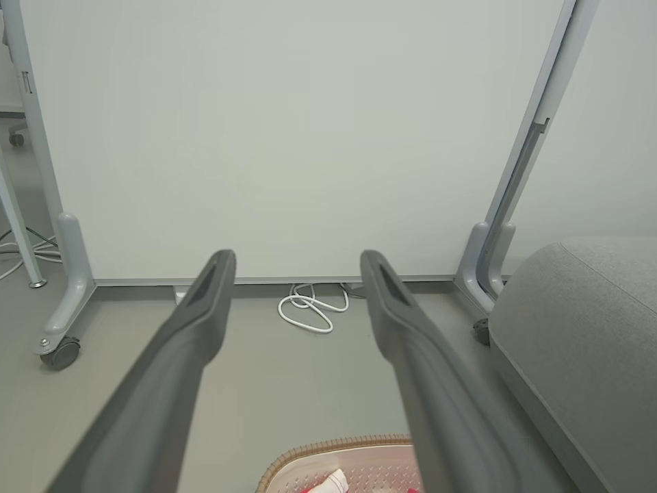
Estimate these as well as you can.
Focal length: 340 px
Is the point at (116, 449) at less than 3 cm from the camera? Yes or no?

No

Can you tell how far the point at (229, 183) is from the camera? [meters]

0.680 m

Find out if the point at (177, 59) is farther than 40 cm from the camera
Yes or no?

Yes

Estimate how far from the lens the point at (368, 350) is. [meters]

0.761 m

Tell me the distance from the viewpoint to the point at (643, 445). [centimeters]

40.0 cm

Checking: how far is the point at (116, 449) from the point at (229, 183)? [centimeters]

67.2 cm

